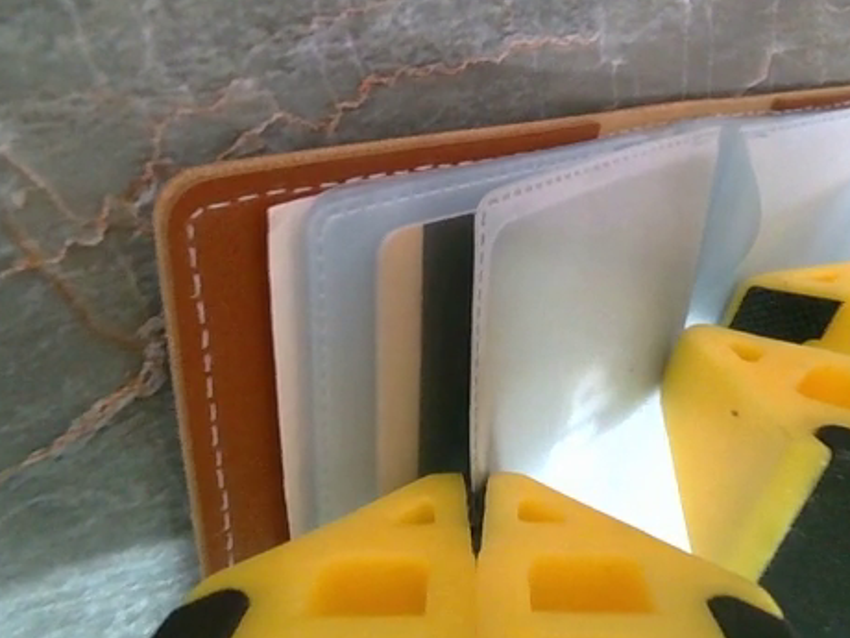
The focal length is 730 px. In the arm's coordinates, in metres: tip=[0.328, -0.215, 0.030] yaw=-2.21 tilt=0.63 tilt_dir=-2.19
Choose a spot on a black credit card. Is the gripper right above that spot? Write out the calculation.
Black credit card: at (448, 335)
Going straight down, the gripper lands at: (402, 437)
Gap right in the picture ≈ 0.000 m
Gap up in the picture ≈ 0.025 m
Picture right, in the arm's axes = (cos(yaw), sin(yaw)) = (cos(-2.21), sin(-2.21)) = (-0.597, -0.803)
Picture up, in the arm's axes = (-sin(yaw), cos(yaw)) = (0.803, -0.597)
Move = gap right × picture right + gap up × picture up = 0.000 × (-0.597, -0.803) + 0.025 × (0.803, -0.597) = (0.020, -0.015) m
Goal = tip + move = (0.328, -0.215) + (0.020, -0.015) = (0.348, -0.230) m
Distance to move = √(0.020² + (-0.015)²) = 0.025 m
Lined up (within 0.02 m)? 0.025 ≥ 0.02, so no
